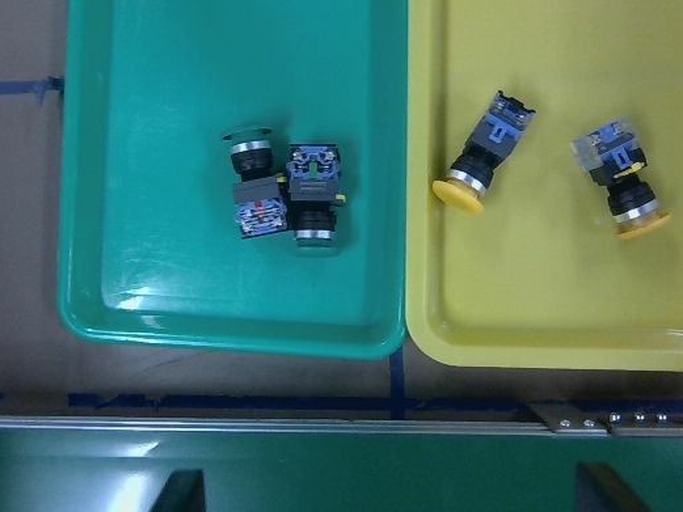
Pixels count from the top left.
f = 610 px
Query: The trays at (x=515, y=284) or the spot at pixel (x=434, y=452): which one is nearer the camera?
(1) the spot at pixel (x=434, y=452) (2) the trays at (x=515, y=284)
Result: (1) the spot at pixel (x=434, y=452)
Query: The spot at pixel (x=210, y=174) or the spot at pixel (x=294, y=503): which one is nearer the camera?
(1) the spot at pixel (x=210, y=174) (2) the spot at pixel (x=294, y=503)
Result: (2) the spot at pixel (x=294, y=503)
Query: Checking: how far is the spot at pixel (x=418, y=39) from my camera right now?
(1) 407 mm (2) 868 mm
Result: (1) 407 mm
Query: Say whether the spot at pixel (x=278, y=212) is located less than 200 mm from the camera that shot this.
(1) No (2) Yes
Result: (1) No
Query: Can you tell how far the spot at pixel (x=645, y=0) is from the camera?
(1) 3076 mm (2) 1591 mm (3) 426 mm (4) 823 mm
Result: (3) 426 mm
